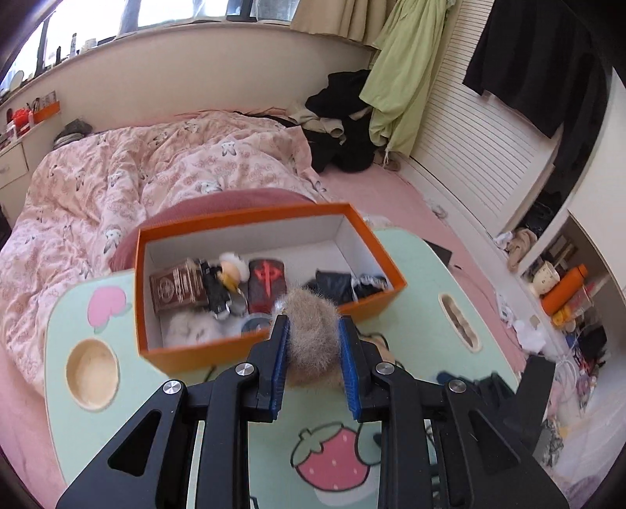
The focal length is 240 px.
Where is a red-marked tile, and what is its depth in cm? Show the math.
Location: (266, 280)
Opposite edges: (247, 286), (286, 286)
Apparent size = 286 - 247 = 39 px
Real size: about 3.9 cm
Distance from the camera = focal length * real size / apparent size = 240 * 3.9 / 39 = 24.0 cm
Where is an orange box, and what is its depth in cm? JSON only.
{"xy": [196, 356], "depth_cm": 16.2}
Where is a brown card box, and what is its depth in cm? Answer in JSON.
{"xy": [178, 288], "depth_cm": 20.4}
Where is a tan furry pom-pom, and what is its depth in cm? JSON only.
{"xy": [311, 333], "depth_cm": 10.7}
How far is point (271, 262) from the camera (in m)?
0.246
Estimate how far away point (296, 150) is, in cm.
70.7
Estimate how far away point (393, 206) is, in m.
0.848
